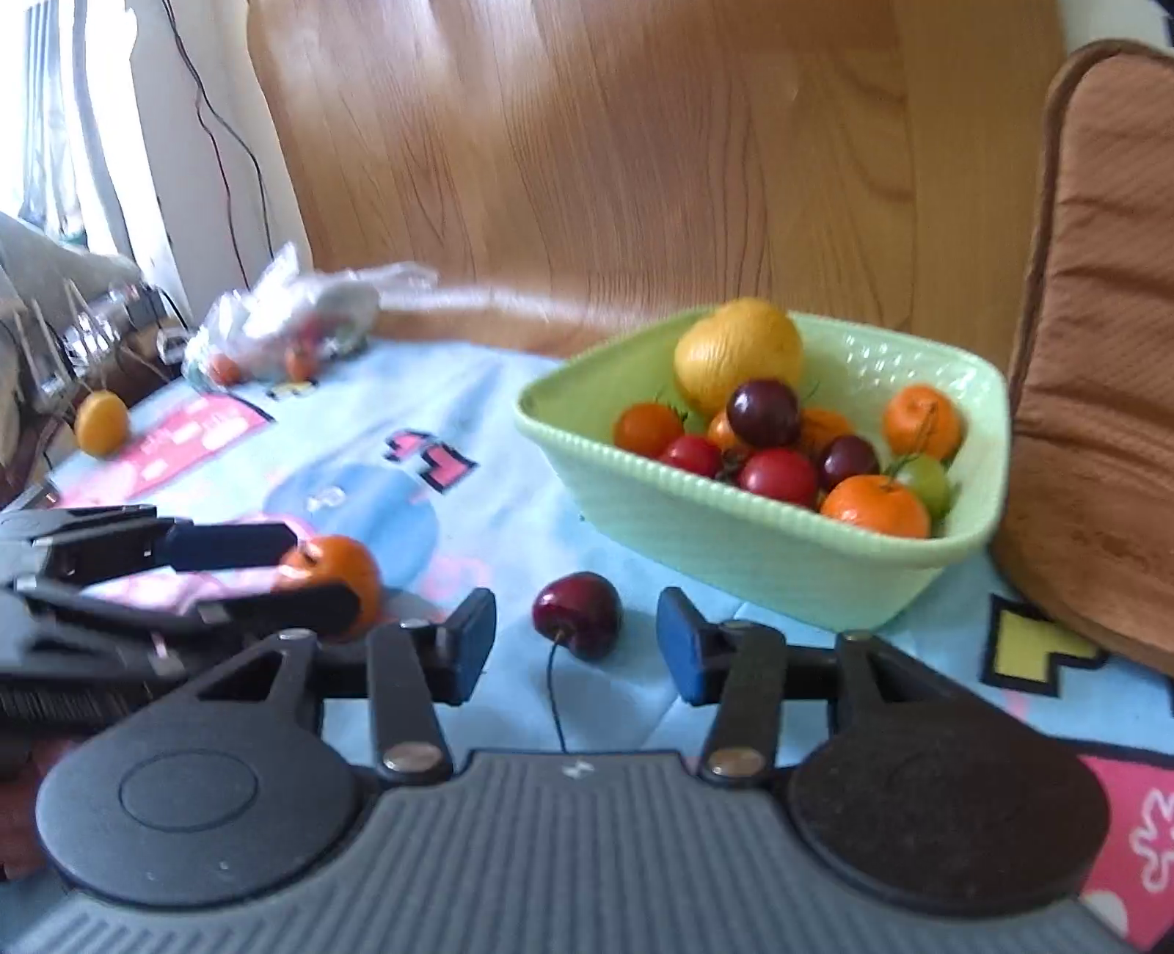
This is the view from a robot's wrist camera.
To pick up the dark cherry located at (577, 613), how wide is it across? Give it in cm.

I'd put it at 2.6 centimeters.

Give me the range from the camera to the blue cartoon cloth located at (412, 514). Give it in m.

0.245 meters or so.

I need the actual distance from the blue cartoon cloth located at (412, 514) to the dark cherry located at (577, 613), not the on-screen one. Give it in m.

I'd say 0.124 meters.

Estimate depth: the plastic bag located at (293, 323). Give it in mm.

430 millimeters from the camera.

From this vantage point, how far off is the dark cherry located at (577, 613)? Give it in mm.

Approximately 148 millimeters.

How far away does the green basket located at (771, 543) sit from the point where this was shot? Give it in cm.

I'd say 14.1 centimeters.

